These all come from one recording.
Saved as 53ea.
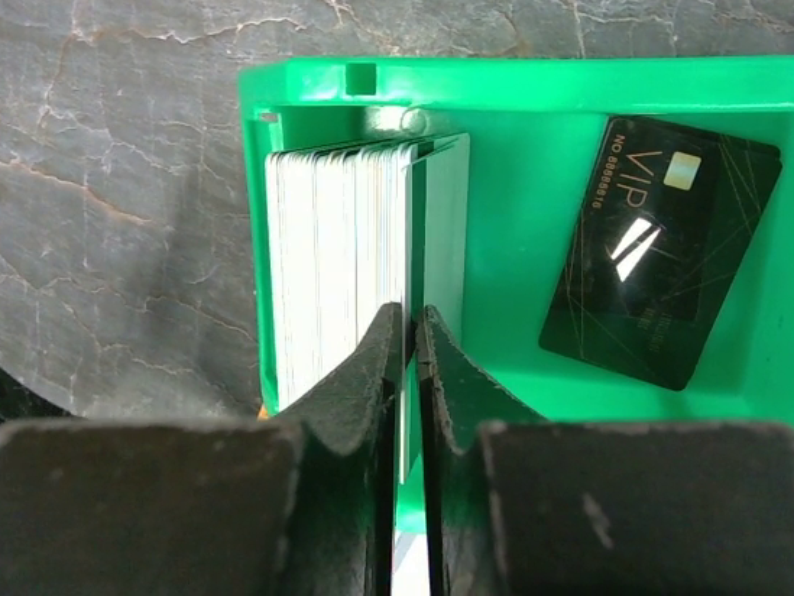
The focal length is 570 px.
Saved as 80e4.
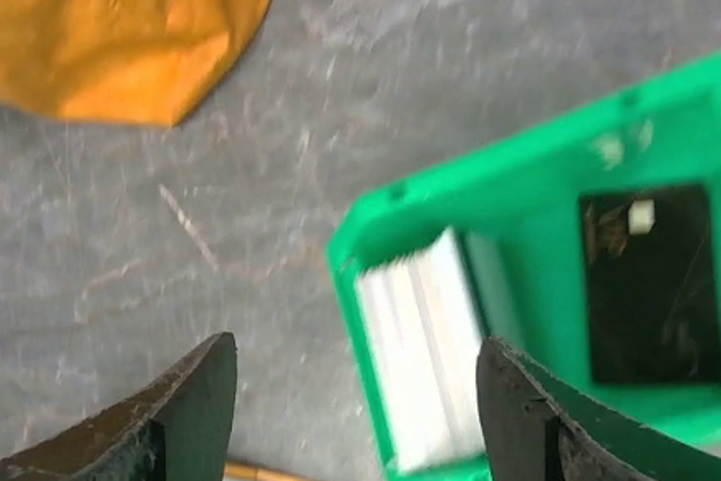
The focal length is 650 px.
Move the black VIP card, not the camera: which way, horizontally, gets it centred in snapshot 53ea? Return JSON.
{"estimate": "left"}
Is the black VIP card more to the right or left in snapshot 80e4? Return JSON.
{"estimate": "right"}
